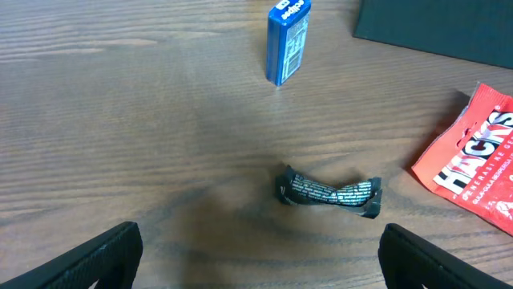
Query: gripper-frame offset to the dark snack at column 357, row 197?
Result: 0.072 meters right, 0.045 meters down, 0.081 meters forward
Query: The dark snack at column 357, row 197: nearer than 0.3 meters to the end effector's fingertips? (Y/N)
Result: Y
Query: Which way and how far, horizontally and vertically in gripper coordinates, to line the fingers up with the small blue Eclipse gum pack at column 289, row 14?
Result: 0.026 meters right, 0.074 meters up
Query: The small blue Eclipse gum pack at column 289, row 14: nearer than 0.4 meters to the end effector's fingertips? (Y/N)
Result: Y
